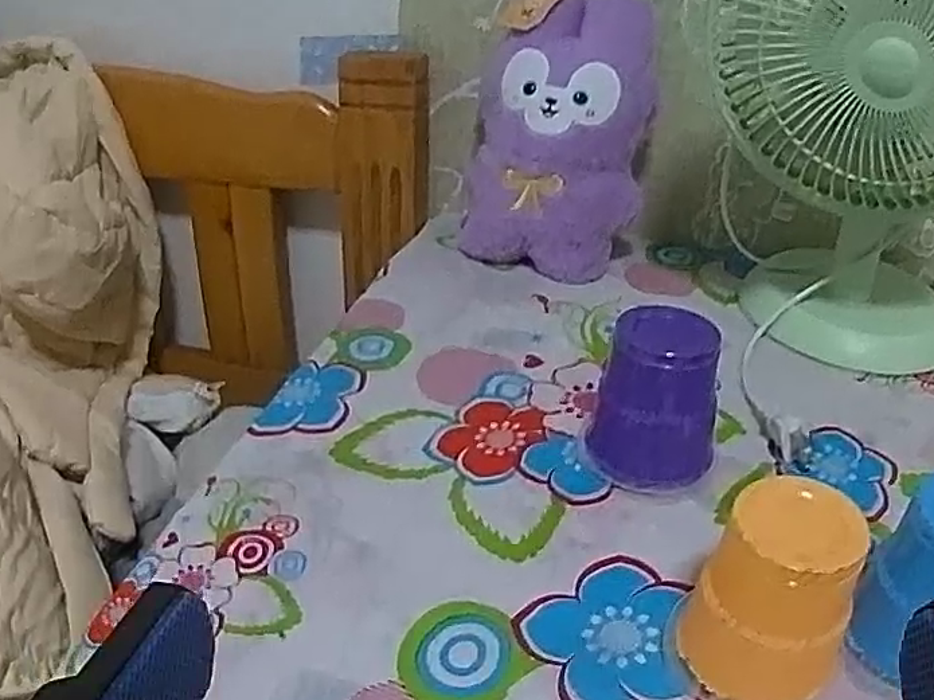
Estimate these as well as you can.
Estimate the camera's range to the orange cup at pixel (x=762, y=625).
27.7 centimetres
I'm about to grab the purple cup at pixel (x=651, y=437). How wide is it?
6.0 centimetres
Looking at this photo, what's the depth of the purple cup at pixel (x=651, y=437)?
40.3 centimetres
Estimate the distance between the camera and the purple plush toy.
58.9 centimetres
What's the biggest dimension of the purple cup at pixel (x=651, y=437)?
9.4 centimetres
